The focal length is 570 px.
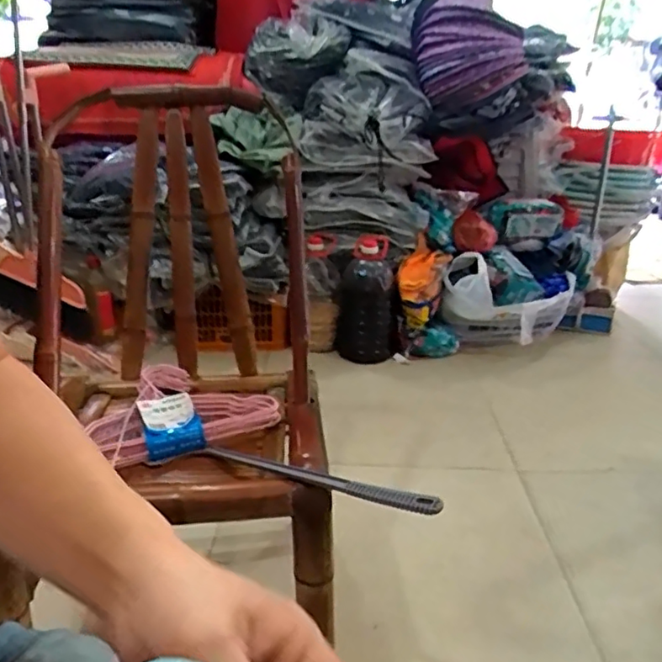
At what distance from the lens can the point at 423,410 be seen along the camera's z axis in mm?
1431

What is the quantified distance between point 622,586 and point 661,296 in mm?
1869

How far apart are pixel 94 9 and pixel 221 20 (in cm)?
45.3

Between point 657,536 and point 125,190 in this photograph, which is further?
point 125,190

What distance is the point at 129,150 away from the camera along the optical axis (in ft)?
5.61

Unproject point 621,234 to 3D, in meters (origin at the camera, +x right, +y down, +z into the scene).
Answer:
(1.027, -0.341, 2.017)

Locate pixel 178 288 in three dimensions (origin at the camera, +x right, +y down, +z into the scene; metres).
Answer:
(-0.243, -0.067, 0.916)

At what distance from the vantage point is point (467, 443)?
1.29 meters

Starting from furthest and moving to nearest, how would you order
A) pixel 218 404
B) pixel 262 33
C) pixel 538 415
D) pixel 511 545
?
pixel 262 33 → pixel 538 415 → pixel 511 545 → pixel 218 404

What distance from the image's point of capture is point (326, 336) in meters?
1.74

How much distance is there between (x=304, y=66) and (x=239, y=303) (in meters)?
1.19

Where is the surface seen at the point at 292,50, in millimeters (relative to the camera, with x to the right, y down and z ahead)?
(-119, -863, 1793)

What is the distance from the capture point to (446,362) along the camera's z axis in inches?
64.57

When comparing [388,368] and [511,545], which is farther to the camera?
[388,368]

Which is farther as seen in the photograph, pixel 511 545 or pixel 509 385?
pixel 509 385

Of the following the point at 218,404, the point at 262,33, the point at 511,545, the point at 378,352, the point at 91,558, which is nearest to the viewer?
the point at 91,558

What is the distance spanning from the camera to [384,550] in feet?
3.05

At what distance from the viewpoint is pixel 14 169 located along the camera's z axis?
1.58m

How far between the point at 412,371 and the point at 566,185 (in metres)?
0.91

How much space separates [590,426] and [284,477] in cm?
105.2

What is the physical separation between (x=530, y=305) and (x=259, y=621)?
59.40 inches

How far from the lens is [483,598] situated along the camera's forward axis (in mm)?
870

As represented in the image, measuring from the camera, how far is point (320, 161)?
167.0 centimetres
